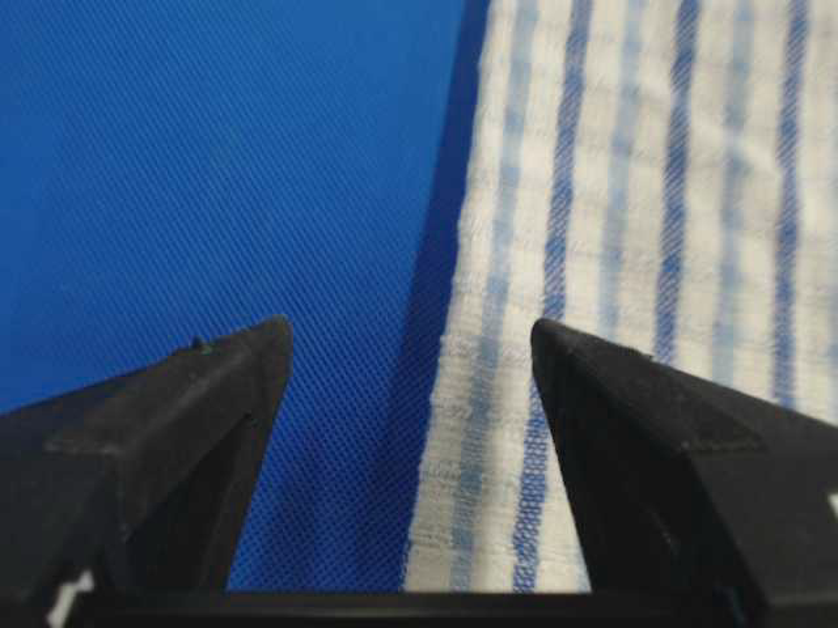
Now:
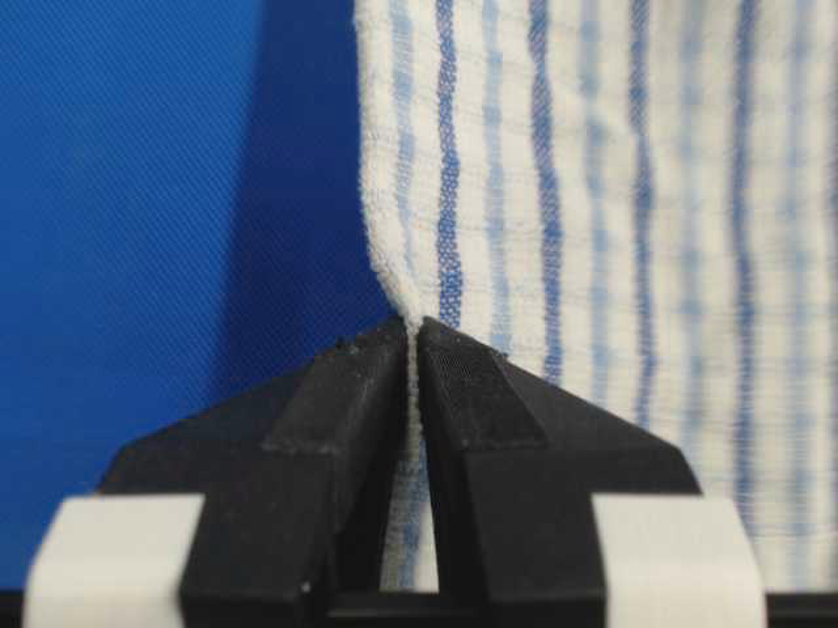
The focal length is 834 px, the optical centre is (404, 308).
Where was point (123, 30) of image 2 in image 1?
[275, 48]
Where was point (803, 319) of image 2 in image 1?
out of view
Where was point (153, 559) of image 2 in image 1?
moved
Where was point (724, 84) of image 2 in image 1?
out of view
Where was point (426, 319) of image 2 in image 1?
moved
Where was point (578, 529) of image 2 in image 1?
on the gripper
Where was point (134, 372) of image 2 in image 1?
hidden
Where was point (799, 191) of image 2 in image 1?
out of view
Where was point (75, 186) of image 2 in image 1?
[214, 199]
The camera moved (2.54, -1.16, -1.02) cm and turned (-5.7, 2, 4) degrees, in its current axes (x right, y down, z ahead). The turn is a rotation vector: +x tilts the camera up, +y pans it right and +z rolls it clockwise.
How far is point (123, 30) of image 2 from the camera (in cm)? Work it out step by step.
Same point in image 1: (275, 48)
Lens distortion: small
With the camera's turn undone = (275, 48) rotated by (5.7, -2, -4) degrees = (218, -37)
Disparity in x = 218 - 123 = 95 px
Pixels from centre = 218 - 404 = -186 px
Depth = (focal length * move right - pixels from centre * move ahead) / disparity = (834 * 2.54 - (-186) * (-1.02)) / 95 = (2118.36 - 189.72) / 95 = 1928.64 / 95 = 20.3 cm
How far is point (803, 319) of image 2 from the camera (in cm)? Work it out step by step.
Same point in image 1: out of view, so can't triangulate
Depth ≈ 20.4 cm
